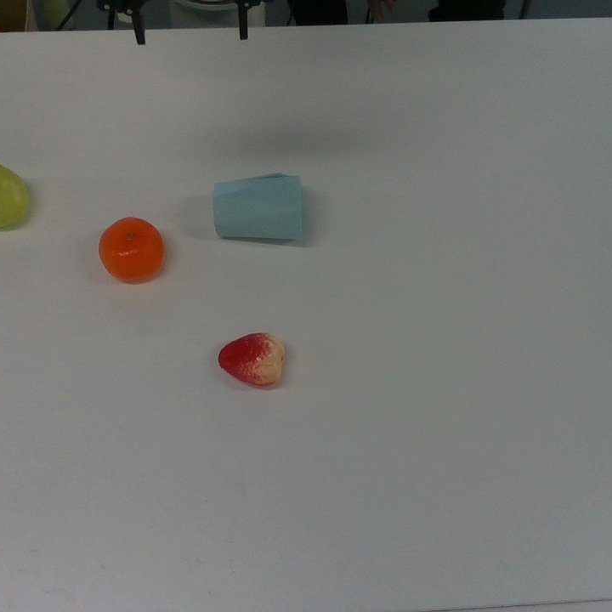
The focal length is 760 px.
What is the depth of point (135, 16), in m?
0.659
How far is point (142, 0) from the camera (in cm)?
63.5
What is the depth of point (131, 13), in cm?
65.3
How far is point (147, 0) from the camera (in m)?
0.635
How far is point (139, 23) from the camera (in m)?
0.673
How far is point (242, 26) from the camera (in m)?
0.678
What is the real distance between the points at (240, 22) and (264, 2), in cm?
3.1
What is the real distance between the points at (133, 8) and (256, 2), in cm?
10.5
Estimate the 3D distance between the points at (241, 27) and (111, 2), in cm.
11.5
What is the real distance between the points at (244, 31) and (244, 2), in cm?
3.4
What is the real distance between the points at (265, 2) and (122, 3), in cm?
12.2
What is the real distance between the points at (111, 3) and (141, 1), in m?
0.025
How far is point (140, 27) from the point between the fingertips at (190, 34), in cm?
4.6
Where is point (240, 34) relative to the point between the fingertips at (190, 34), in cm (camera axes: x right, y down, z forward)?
4.6, 0.4, -1.0
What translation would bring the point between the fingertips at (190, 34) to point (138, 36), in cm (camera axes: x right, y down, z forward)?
-4.5, 0.8, -1.6
